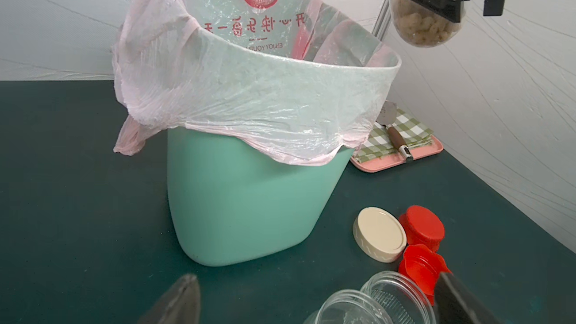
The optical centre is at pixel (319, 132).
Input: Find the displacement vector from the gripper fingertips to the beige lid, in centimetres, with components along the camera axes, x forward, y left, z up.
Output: (34.8, -9.3, -9.5)
